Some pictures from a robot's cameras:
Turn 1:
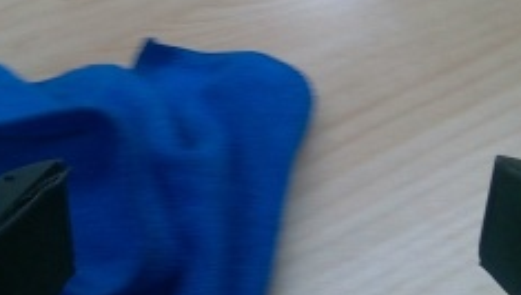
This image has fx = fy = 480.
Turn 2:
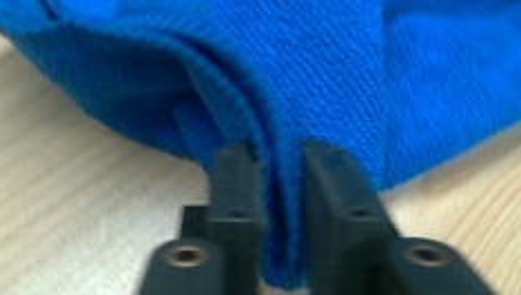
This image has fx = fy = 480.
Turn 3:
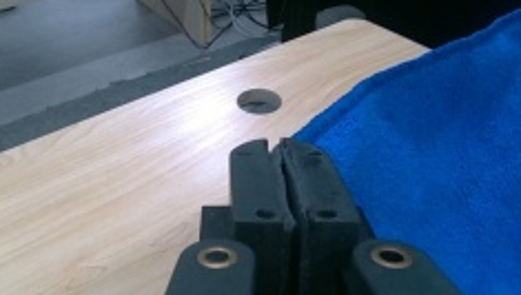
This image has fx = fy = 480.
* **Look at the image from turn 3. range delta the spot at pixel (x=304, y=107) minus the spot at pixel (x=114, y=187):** 0.107 m
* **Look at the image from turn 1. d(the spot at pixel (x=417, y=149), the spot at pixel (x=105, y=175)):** 0.127 m
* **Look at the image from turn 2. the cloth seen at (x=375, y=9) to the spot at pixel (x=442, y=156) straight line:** 0.044 m
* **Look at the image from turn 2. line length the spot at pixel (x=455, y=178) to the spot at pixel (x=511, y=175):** 0.018 m
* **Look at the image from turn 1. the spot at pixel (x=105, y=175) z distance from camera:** 0.191 m
